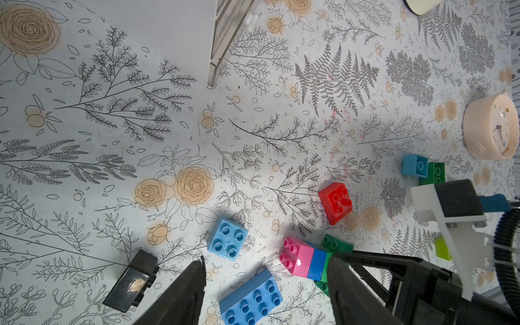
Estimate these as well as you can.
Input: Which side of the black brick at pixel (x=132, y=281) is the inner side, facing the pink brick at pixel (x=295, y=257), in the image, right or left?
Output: right
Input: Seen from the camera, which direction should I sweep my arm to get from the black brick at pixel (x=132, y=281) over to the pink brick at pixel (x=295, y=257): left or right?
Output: right
